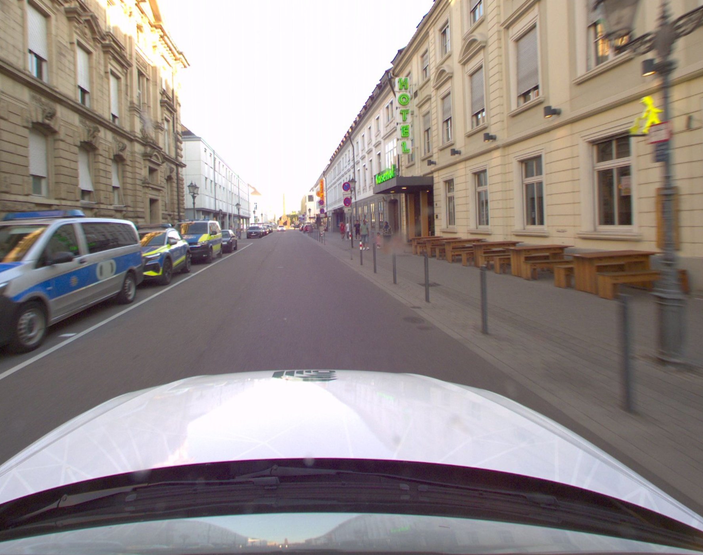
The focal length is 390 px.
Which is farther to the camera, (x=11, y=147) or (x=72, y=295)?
(x=11, y=147)

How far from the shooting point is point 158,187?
83.8 ft

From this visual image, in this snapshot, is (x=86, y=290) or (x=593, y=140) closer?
(x=86, y=290)

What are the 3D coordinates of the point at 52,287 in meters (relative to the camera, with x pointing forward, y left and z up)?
(5.17, 4.38, -0.17)

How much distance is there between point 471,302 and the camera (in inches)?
313

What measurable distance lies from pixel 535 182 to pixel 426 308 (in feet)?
24.8

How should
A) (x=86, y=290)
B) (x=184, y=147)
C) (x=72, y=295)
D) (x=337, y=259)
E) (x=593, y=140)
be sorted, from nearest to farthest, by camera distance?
(x=72, y=295) < (x=86, y=290) < (x=593, y=140) < (x=337, y=259) < (x=184, y=147)

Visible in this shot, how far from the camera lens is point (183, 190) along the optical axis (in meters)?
33.2

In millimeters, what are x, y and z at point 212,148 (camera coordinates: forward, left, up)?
(46263, 18026, 16338)

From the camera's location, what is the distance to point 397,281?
10684 mm

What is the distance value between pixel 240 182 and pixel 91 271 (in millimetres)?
73233

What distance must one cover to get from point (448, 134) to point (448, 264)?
8.05 m

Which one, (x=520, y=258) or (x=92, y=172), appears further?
(x=92, y=172)

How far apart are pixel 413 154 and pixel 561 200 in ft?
44.3

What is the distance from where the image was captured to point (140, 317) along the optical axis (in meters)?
6.61

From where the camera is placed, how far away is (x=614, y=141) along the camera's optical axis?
381 inches

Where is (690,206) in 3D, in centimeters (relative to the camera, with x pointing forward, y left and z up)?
(805, -626, 139)

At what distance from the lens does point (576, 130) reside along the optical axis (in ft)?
34.3

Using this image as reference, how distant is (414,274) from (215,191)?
1751 inches

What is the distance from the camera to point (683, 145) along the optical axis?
7978 millimetres

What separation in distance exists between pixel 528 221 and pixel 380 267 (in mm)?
4985

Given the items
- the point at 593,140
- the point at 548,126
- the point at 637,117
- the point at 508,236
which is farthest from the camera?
the point at 508,236

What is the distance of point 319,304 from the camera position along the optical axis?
24.9ft
